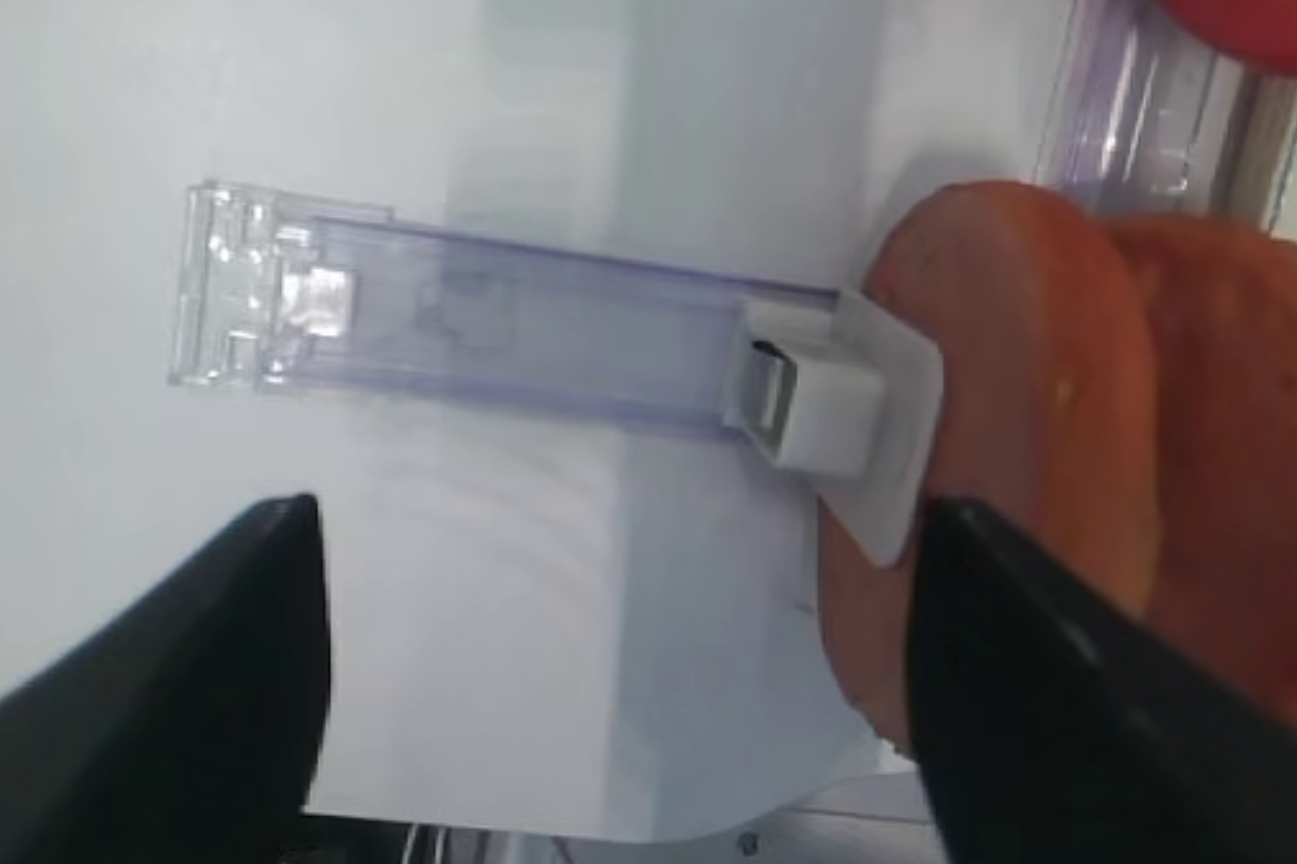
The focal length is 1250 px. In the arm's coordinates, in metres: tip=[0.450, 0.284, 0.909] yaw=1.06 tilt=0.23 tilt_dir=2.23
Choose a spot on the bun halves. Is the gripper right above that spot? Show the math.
Bun halves: pixel (1123, 452)
Where the gripper would land: (552, 290)
Error right in the image: about 0.069 m
Error up in the image: about -0.005 m
Image right, in the arm's axes = (cos(yaw), sin(yaw)) = (cos(1.06), sin(1.06)) = (0.489, 0.872)
Image up, in the arm's axes = (-sin(yaw), cos(yaw)) = (-0.872, 0.489)
Move = error right * image right + error up * image up = 0.069 * (0.489, 0.872) + (-0.005) * (-0.872, 0.489) = (0.038, 0.058) m
Target = tip + move = (0.450, 0.284) + (0.038, 0.058) = (0.488, 0.342) m
Length of the move = sqrt(0.038^2 + 0.058^2) = 0.069 m
Lined up (within 0.02 m)? 0.069 >= 0.02, so no
